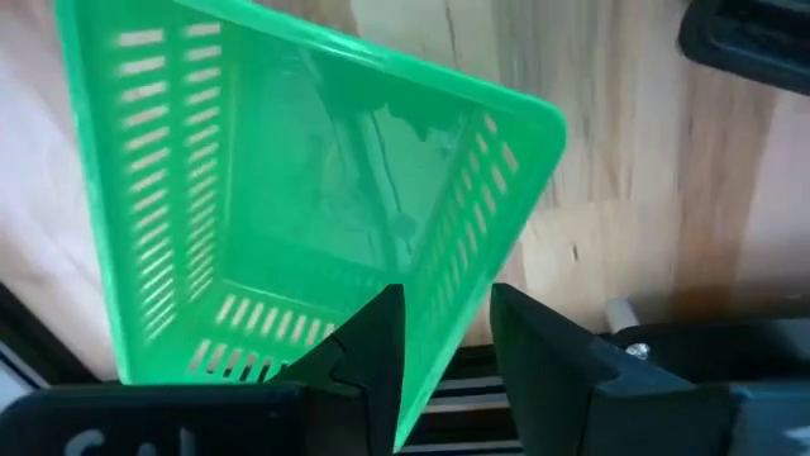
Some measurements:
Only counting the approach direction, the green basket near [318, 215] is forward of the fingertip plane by 0.068 m.
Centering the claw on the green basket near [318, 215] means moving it 0.048 m to the left and 0.003 m up.
